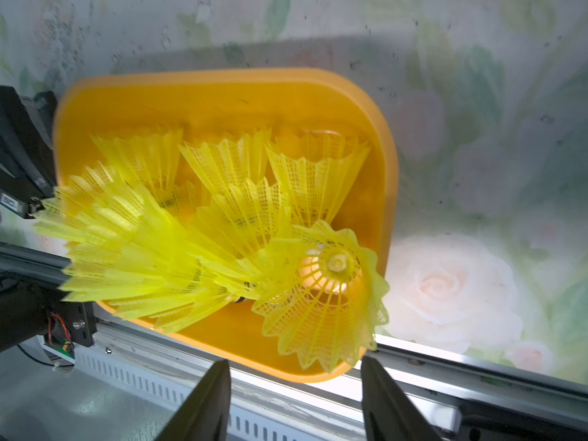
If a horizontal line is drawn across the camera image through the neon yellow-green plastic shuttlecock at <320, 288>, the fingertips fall below it.
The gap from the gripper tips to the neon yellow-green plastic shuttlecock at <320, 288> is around 6.7cm.
